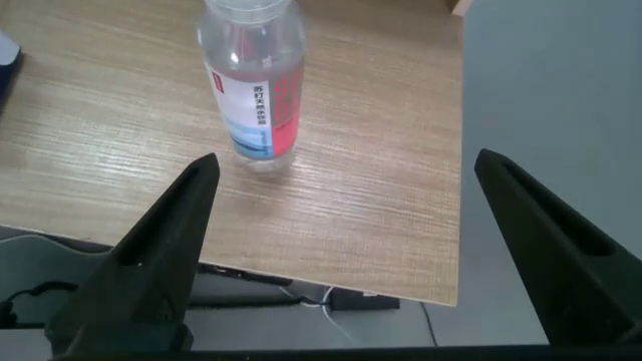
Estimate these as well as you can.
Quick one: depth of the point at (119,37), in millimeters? 326
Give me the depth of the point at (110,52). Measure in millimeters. 323
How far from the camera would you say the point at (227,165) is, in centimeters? 31.2
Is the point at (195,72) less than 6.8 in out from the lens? no
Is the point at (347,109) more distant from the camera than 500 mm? no
